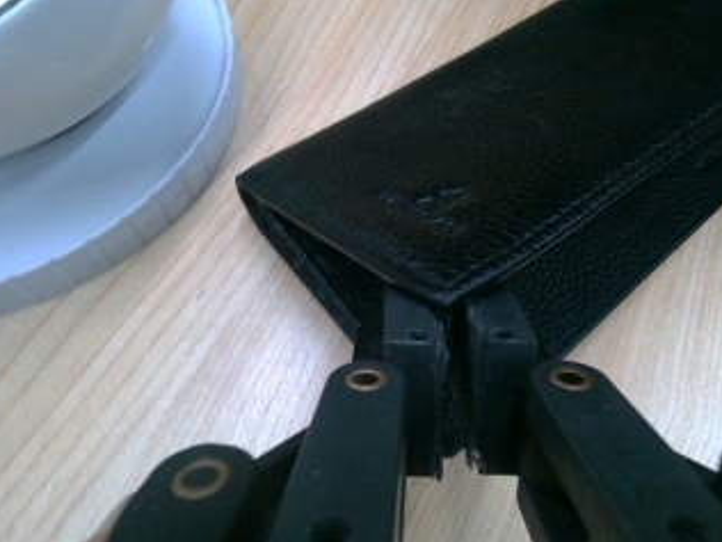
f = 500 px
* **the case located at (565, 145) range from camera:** 105 mm.
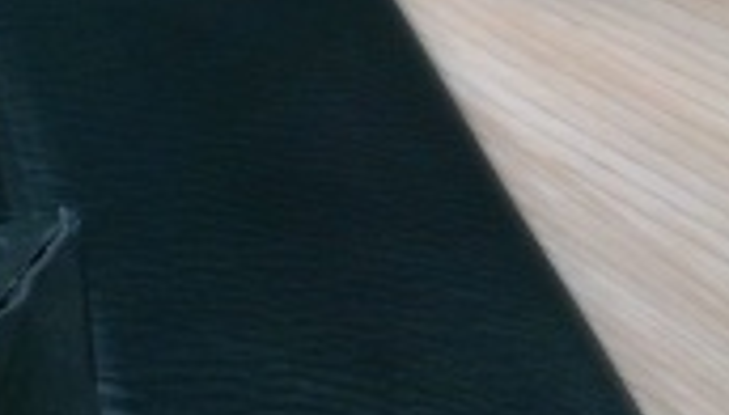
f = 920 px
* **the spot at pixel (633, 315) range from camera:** 177 mm.
